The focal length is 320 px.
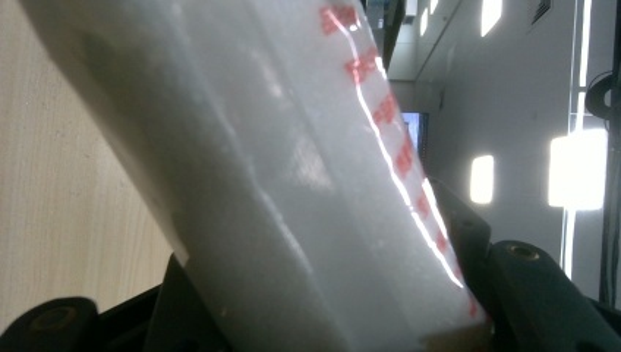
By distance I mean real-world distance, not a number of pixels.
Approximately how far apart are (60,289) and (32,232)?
0.148 ft

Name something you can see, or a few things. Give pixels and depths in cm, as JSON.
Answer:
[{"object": "bag", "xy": [293, 182], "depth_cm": 5.6}]

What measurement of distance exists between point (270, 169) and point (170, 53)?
23 mm

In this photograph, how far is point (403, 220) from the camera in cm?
6.0

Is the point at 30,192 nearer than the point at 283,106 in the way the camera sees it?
No

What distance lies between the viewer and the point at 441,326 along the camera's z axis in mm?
62

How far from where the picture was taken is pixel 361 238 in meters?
0.06

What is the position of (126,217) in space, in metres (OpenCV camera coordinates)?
(-0.147, 0.034, 0.254)

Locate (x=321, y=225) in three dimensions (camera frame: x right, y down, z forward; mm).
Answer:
(2, 9, 58)

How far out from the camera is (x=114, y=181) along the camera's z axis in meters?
0.24

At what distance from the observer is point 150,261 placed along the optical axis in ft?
0.96

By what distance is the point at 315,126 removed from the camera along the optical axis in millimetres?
56

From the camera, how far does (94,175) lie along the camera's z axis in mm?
217

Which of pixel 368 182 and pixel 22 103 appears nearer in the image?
pixel 368 182

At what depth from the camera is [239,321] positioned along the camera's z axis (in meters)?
0.06

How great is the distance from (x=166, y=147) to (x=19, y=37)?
176 mm

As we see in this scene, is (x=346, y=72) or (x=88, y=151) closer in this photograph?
(x=346, y=72)
